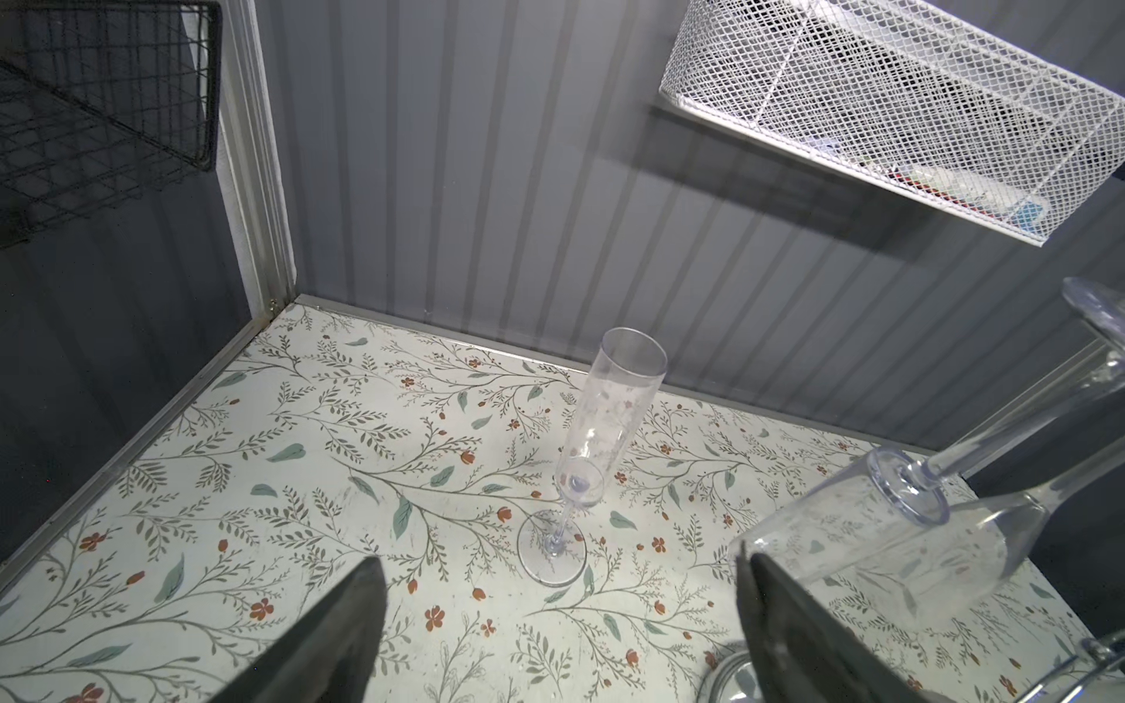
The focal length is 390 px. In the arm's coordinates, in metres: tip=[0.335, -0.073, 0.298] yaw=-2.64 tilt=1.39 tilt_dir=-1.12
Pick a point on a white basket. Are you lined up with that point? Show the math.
White basket: at (873, 86)
Where the gripper would land if lowered vertically: below the picture
Gap right in the picture ≈ 0.237 m
Gap up in the picture ≈ 0.338 m
Picture right, in the arm's axes = (cos(yaw), sin(yaw)) = (cos(-2.64), sin(-2.64)) = (-0.877, -0.481)
Picture up, in the arm's axes = (-sin(yaw), cos(yaw)) = (0.481, -0.877)
Move = gap right * picture right + gap up * picture up = 0.237 * (-0.877, -0.481) + 0.338 * (0.481, -0.877) = (-0.045, -0.410) m
Goal = tip + move = (0.335, -0.073) + (-0.045, -0.410) = (0.290, -0.483) m
Length of the move = sqrt((-0.045)^2 + (-0.410)^2) = 0.412 m
Lined up (within 0.02 m)? 0.412 >= 0.02, so no
